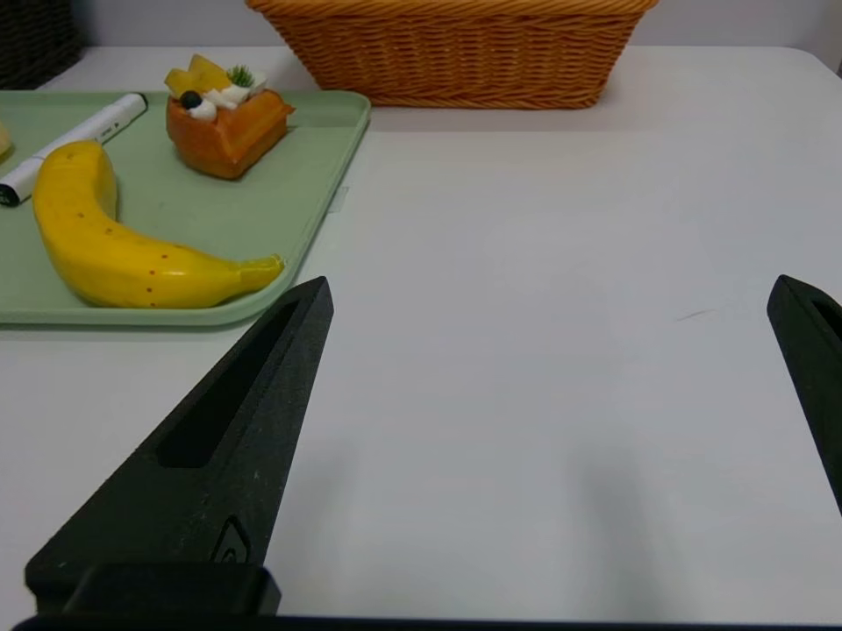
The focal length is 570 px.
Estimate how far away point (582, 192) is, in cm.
35.9
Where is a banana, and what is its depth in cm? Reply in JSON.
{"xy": [122, 268], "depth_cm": 25.0}
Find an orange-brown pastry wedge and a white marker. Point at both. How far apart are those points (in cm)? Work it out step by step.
Orange-brown pastry wedge: at (224, 143), depth ≈ 35.0 cm
White marker: at (13, 189), depth ≈ 34.1 cm
Offset across the image ≈ 12.8 cm
Depth offset = 35.0 - 34.1 = 0.9 cm
Straight-line distance = sqrt(offset across the image^2 + depth offset^2) = sqrt(12.8^2 + 0.9^2) = 12.8 cm
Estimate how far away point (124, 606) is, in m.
0.05
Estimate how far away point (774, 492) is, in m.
0.20
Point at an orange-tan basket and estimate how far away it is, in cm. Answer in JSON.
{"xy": [426, 53], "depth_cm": 41.4}
